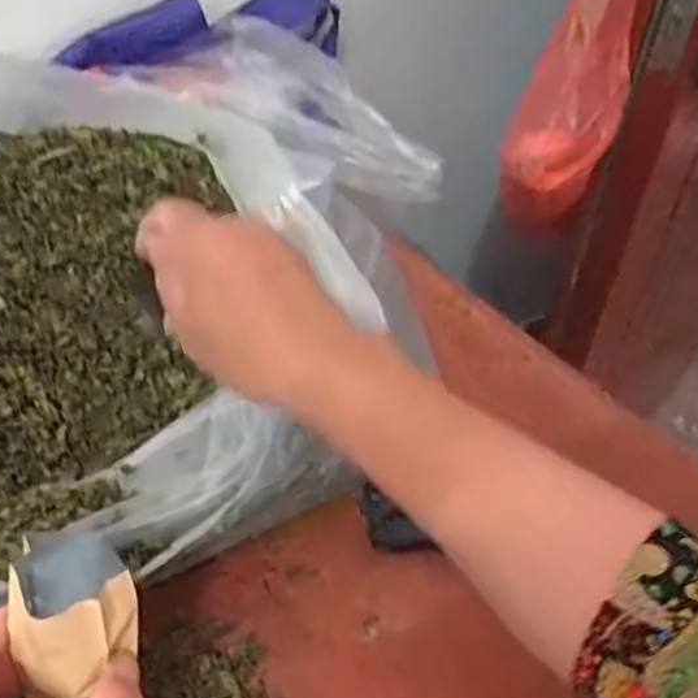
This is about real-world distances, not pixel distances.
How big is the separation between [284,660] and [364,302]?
19.4cm

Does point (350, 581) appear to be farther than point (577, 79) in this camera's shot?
No

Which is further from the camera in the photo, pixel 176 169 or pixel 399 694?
pixel 176 169

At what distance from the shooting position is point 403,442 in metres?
0.34

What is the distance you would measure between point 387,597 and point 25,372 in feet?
0.80

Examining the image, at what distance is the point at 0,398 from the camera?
1.523ft

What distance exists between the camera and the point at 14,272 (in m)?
0.50

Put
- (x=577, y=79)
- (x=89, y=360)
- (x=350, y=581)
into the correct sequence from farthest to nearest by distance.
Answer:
(x=577, y=79), (x=89, y=360), (x=350, y=581)

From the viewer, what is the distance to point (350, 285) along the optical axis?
451 millimetres

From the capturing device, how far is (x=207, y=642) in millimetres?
415

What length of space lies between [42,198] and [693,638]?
0.44 meters

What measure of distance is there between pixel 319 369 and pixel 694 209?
123.2cm

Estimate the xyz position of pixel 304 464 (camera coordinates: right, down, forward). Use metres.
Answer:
(-0.024, 0.064, 0.444)

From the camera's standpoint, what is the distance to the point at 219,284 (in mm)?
372

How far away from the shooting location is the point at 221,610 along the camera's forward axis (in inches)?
16.91

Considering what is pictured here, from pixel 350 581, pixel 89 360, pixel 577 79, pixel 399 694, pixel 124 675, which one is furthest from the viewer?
pixel 577 79

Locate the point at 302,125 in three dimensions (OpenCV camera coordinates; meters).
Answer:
(-0.036, -0.175, 0.675)

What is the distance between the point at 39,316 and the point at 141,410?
0.09 meters

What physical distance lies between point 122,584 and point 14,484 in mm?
160

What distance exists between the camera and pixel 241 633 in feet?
1.38

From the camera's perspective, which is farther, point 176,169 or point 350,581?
point 176,169

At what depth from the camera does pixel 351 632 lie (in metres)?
0.42

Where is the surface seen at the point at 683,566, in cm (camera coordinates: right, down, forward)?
(12.8, 8.4, 30.5)
